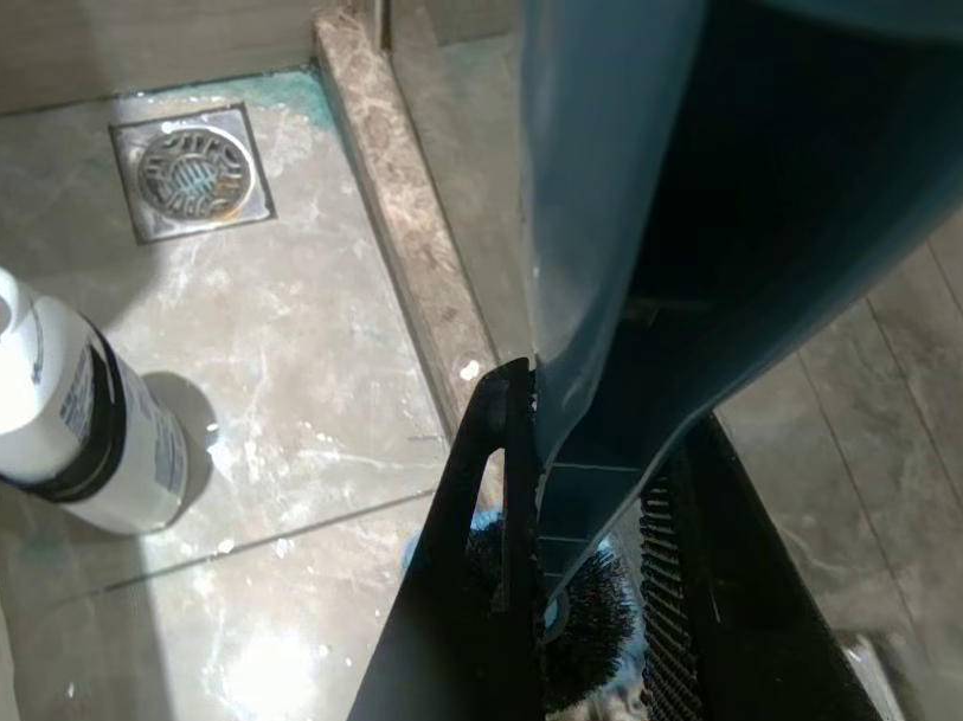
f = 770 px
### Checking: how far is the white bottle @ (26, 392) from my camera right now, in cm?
28.0 cm

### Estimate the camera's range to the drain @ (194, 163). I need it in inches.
19.9 in

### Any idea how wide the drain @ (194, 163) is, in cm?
7.2 cm

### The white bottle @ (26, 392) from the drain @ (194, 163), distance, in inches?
11.0 in

